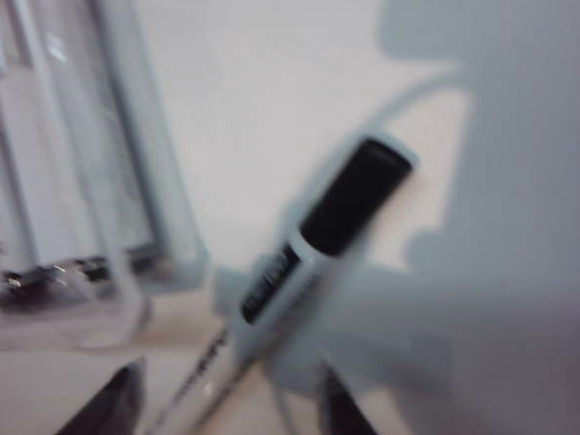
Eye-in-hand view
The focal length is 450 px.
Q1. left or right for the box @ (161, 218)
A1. Left.

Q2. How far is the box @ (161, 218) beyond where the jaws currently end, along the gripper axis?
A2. 0.074 m.

